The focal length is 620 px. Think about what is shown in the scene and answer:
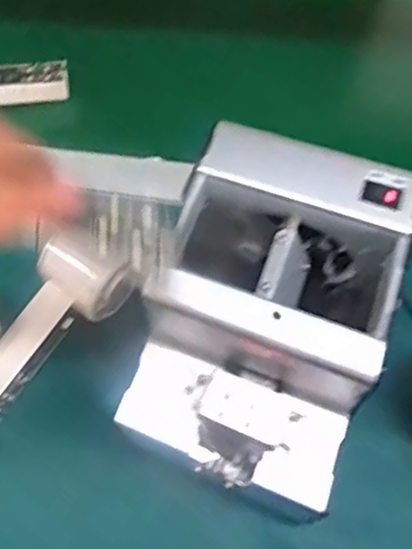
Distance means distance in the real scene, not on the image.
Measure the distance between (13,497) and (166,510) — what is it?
4.44 inches

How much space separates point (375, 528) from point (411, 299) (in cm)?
16.3

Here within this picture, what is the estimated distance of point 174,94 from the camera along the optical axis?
607 millimetres

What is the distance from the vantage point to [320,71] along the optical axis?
60.7 cm

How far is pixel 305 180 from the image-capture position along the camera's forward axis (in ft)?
1.156

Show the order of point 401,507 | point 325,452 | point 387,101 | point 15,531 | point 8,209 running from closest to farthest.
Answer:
point 8,209 < point 325,452 < point 401,507 < point 15,531 < point 387,101

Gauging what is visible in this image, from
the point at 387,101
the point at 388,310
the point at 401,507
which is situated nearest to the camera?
the point at 388,310

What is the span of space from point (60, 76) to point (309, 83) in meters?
0.249

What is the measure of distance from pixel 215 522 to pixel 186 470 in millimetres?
38

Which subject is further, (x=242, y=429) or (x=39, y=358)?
(x=39, y=358)

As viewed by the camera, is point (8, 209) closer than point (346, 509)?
Yes

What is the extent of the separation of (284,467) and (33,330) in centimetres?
19.3

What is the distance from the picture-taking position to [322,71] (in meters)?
0.607

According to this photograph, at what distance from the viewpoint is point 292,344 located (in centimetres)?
31.8

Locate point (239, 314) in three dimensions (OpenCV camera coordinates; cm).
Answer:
(1.6, 1.9, 32.4)

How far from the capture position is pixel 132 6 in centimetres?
66.5

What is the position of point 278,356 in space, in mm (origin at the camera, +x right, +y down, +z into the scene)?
(35, 40, 326)

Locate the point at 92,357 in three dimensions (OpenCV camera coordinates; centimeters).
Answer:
(-8.7, 6.2, 47.7)

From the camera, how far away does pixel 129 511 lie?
0.459 m

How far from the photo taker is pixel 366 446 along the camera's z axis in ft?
1.435

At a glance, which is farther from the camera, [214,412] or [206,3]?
[206,3]

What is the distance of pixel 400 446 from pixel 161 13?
1.632ft

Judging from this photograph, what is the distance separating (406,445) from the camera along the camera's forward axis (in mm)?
430
